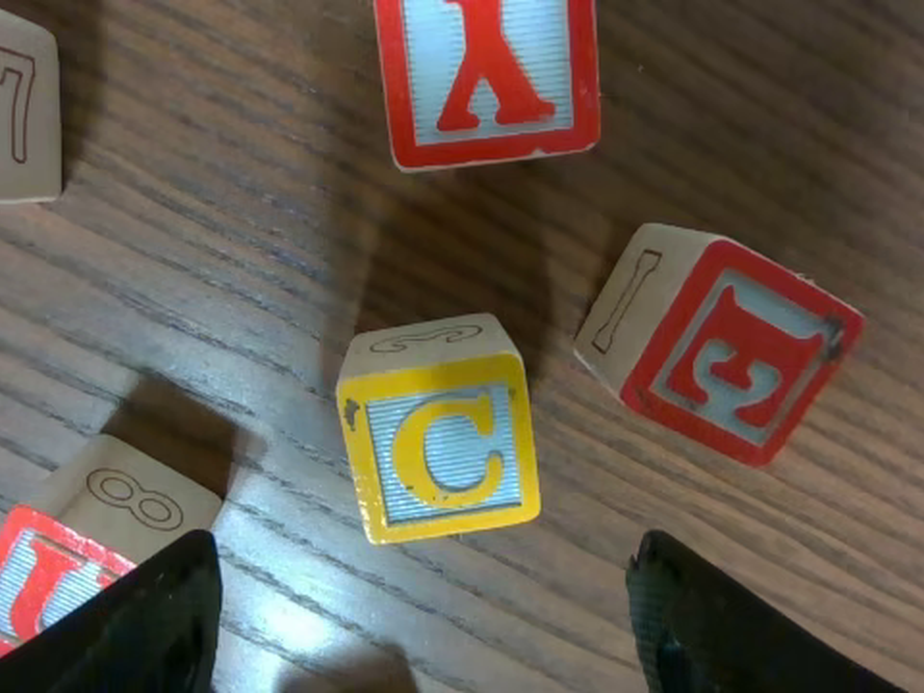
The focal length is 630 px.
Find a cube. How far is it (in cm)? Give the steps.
Location: (717, 339)
Edges: (606, 285), (816, 395)
Size in the image = sqrt((816 - 606)^2 + (395 - 285)^2) = 237 px
Real size ≈ 4.0 cm
Depth = focal length * real size / size in the image = 630 * 4.0 / 237 = 10.6 cm
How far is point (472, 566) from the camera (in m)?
0.14
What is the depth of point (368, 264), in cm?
12.4
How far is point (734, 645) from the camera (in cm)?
6.4
